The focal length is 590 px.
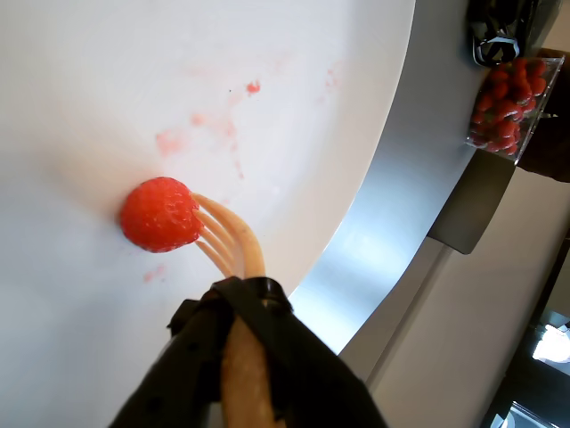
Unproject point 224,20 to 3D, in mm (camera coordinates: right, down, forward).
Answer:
(-27, -64, 192)

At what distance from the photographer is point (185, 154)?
204 mm

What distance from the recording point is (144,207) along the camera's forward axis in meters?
0.179

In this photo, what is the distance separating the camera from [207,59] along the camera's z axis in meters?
0.193

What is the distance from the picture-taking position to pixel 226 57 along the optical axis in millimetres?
201

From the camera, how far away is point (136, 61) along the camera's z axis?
0.168 meters

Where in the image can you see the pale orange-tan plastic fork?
[232, 245]

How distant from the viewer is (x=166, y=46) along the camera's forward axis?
0.175 m

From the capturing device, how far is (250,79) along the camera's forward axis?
0.218 m

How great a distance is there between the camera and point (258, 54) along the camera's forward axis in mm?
216
